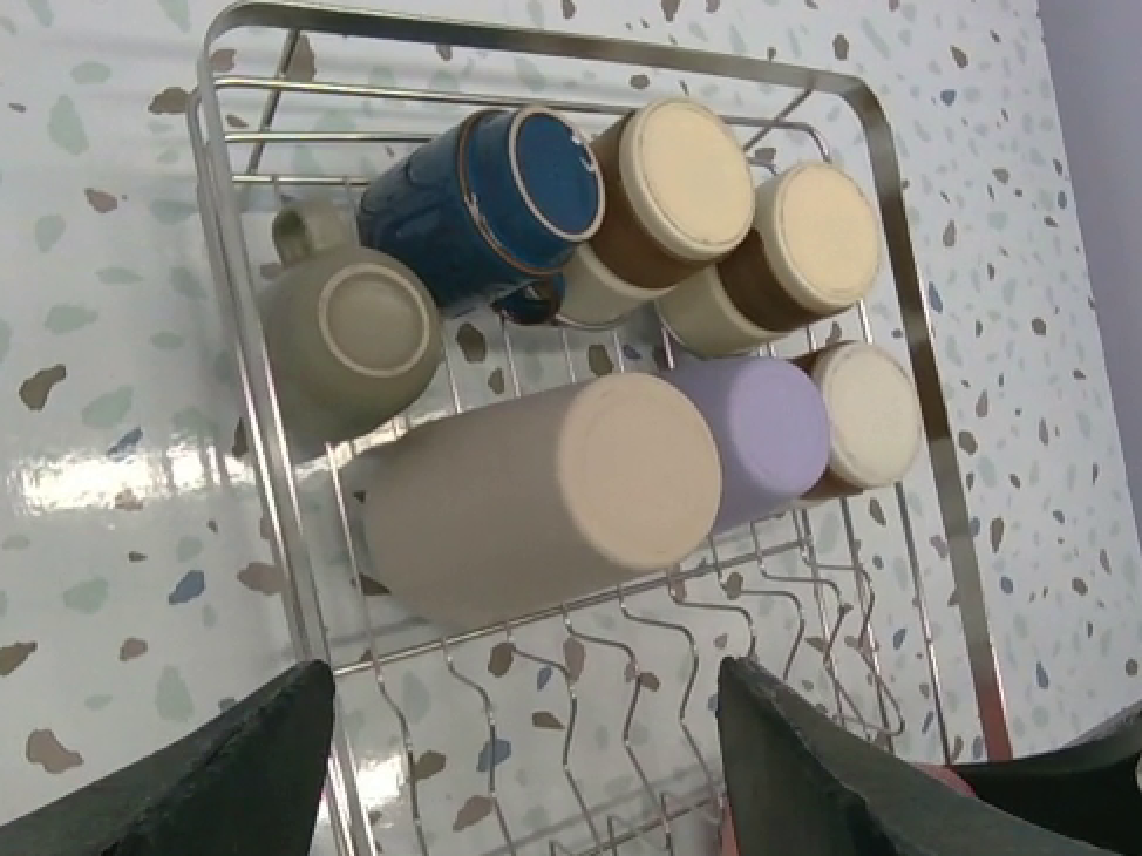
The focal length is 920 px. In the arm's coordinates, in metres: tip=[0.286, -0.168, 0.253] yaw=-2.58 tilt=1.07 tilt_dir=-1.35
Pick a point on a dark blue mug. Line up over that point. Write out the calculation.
Dark blue mug: at (486, 209)
Where the gripper would land: (227, 656)
Error right in the image ≈ 0.059 m
Error up in the image ≈ 0.154 m
Image right, in the arm's axes = (cos(yaw), sin(yaw)) = (cos(-2.58), sin(-2.58)) = (-0.846, -0.533)
Image up, in the arm's axes = (-sin(yaw), cos(yaw)) = (0.533, -0.846)
Move = error right * image right + error up * image up = 0.059 * (-0.846, -0.533) + 0.154 * (0.533, -0.846) = (0.032, -0.162) m
Goal = tip + move = (0.286, -0.168) + (0.032, -0.162) = (0.318, -0.330) m
Distance to move = sqrt(0.032^2 + (-0.162)^2) = 0.165 m
Lined up already (within 0.02 m)? 0.165 >= 0.02, so no
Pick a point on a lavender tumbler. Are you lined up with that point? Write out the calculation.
Lavender tumbler: at (763, 411)
Where the gripper would land: (227, 656)
Error right in the image ≈ 0.154 m
Error up in the image ≈ 0.087 m
Image right, in the arm's axes = (cos(yaw), sin(yaw)) = (cos(-2.58), sin(-2.58)) = (-0.846, -0.533)
Image up, in the arm's axes = (-sin(yaw), cos(yaw)) = (0.533, -0.846)
Move = error right * image right + error up * image up = 0.154 * (-0.846, -0.533) + 0.087 * (0.533, -0.846) = (-0.084, -0.156) m
Goal = tip + move = (0.286, -0.168) + (-0.084, -0.156) = (0.202, -0.324) m
Distance to move = sqrt((-0.084)^2 + (-0.156)^2) = 0.177 m
Lined up (within 0.02 m)? 0.177 >= 0.02, so no
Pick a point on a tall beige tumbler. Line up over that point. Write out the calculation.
Tall beige tumbler: at (512, 510)
Where the gripper would land: (227, 656)
Error right in the image ≈ 0.054 m
Error up in the image ≈ 0.044 m
Image right, in the arm's axes = (cos(yaw), sin(yaw)) = (cos(-2.58), sin(-2.58)) = (-0.846, -0.533)
Image up, in the arm's axes = (-sin(yaw), cos(yaw)) = (0.533, -0.846)
Move = error right * image right + error up * image up = 0.054 * (-0.846, -0.533) + 0.044 * (0.533, -0.846) = (-0.022, -0.066) m
Goal = tip + move = (0.286, -0.168) + (-0.022, -0.066) = (0.264, -0.234) m
Distance to move = sqrt((-0.022)^2 + (-0.066)^2) = 0.070 m
Lined up already (within 0.02 m)? 0.070 >= 0.02, so no
